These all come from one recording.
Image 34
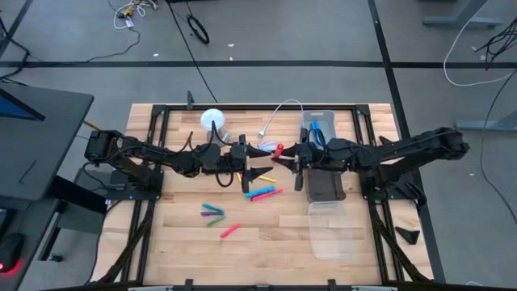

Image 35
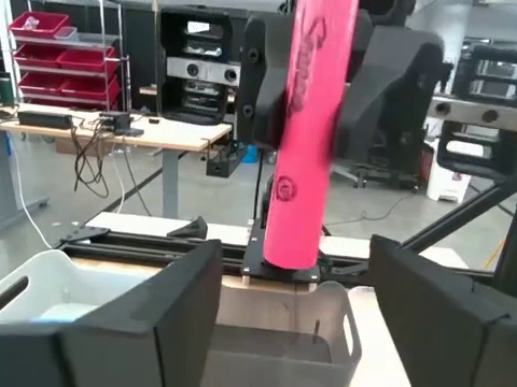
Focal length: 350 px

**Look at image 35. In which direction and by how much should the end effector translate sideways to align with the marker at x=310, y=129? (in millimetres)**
It comes to 2 millimeters to the right.

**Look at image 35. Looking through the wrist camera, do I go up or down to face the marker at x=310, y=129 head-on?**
Up, toward the marker at x=310, y=129.

